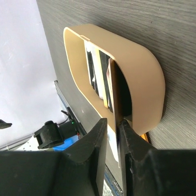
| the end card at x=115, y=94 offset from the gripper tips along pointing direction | 1.0 cm. |
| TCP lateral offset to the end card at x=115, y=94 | Right: 0.3 cm. |
